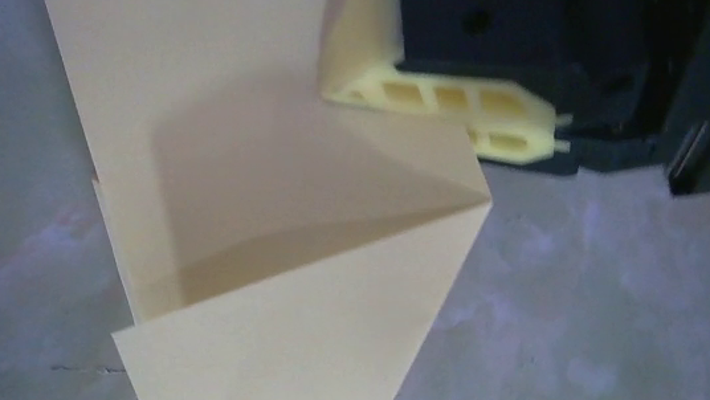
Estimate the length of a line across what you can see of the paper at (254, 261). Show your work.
Real size: about 9.9 cm
Edges: (126, 289), (485, 213)
Size in pixels = sqrt((485 - 126)^2 + (289 - 213)^2) = 367 px
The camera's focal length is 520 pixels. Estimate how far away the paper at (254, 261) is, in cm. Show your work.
Distance = focal length * real size / size in pixels = 520 * 9.9 / 367 = 14.0 cm
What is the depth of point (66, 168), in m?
0.145
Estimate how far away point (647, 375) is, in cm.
21.8
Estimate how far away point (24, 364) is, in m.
0.133
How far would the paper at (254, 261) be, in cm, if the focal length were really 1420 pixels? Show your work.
Distance = focal length * real size / size in pixels = 1420 * 9.9 / 367 = 38.3 cm
